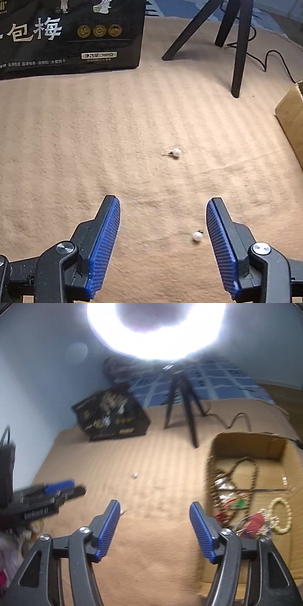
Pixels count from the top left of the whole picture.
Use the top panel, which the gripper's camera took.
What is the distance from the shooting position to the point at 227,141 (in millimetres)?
278

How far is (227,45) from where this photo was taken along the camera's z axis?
41.0 centimetres

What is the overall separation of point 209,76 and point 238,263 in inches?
12.53

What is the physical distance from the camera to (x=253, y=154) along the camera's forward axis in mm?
273

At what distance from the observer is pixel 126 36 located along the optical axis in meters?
0.284

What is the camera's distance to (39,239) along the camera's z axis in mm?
184

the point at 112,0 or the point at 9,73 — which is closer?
the point at 112,0

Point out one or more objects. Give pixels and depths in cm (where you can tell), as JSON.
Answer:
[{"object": "black snack bag", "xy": [60, 18], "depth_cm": 24.9}, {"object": "black tripod", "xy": [235, 9]}]

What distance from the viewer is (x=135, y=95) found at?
295 millimetres

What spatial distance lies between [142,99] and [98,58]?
84 millimetres

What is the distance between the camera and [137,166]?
240 millimetres

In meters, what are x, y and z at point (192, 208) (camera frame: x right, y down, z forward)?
(0.040, 0.055, 0.225)

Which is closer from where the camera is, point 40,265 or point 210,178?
point 40,265

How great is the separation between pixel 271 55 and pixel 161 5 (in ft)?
0.920

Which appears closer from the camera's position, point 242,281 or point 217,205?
point 242,281

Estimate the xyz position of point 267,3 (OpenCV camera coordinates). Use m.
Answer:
(0.953, -1.223, 1.531)

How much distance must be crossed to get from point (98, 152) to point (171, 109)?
10.7 cm

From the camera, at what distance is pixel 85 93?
283mm
